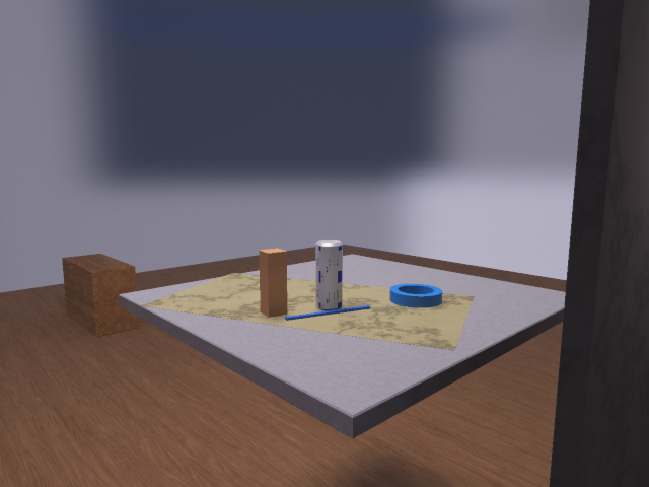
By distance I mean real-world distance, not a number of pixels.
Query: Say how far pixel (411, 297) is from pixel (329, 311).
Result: ~17.3cm
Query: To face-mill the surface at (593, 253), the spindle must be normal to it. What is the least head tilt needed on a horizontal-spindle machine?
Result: ~0 deg
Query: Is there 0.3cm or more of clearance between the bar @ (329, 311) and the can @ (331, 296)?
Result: yes
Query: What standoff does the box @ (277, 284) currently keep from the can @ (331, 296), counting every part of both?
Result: ~6.6cm
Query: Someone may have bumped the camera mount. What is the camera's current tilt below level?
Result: ~9 deg
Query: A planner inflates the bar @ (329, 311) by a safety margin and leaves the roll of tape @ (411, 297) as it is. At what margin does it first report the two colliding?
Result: ~6.3cm
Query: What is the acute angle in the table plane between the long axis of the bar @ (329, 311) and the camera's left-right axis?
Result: ~25 deg
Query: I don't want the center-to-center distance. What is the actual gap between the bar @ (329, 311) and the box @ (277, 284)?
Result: ~2.4cm
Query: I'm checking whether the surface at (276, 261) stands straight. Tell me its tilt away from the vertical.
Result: ~0 deg
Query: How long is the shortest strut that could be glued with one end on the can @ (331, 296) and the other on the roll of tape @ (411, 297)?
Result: ~11.1cm
